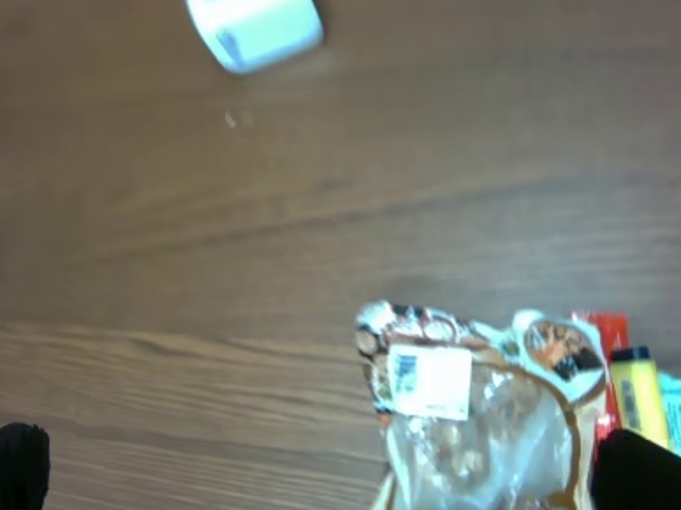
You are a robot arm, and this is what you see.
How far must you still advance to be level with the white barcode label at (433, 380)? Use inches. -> Around 8.0 inches to go.
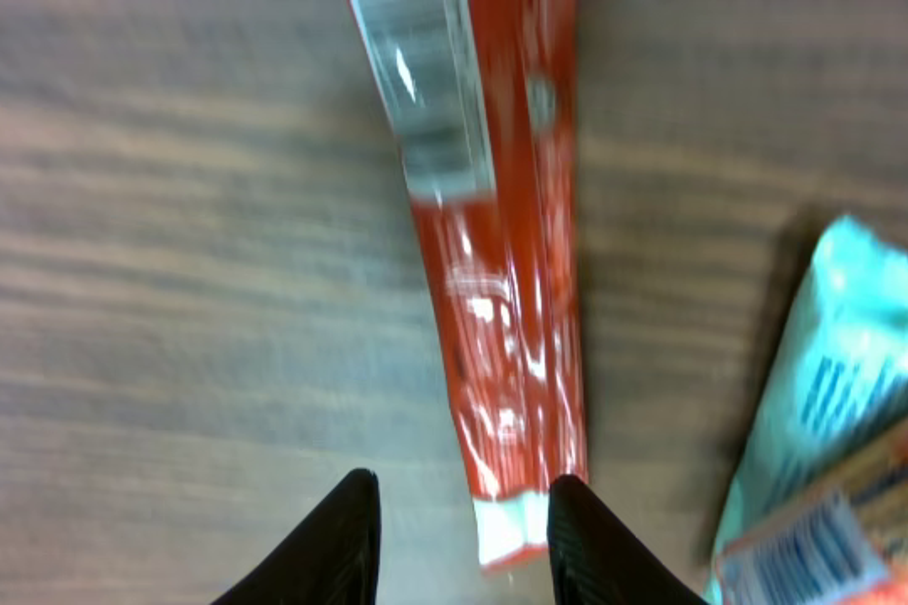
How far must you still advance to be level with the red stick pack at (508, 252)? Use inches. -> Around 0.9 inches to go.
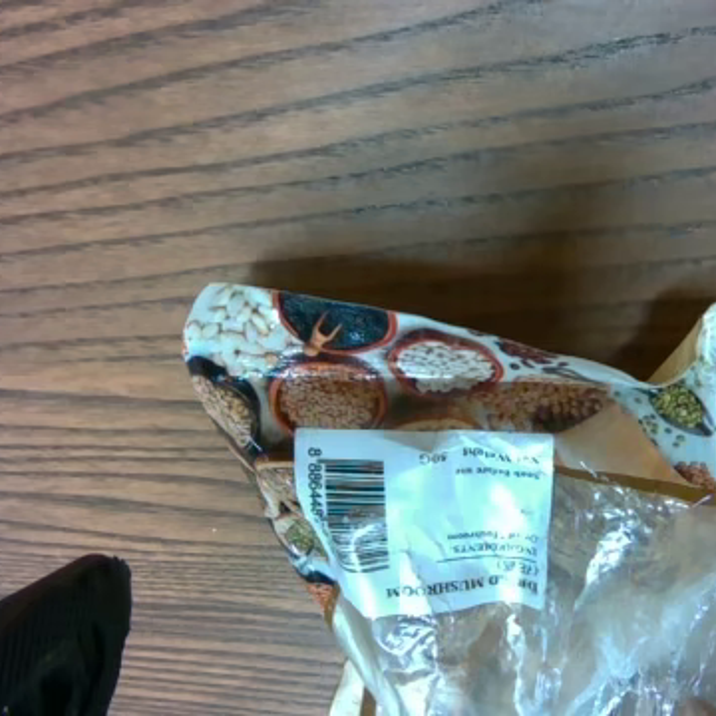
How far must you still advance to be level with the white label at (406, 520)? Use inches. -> Around 1.0 inches to go.
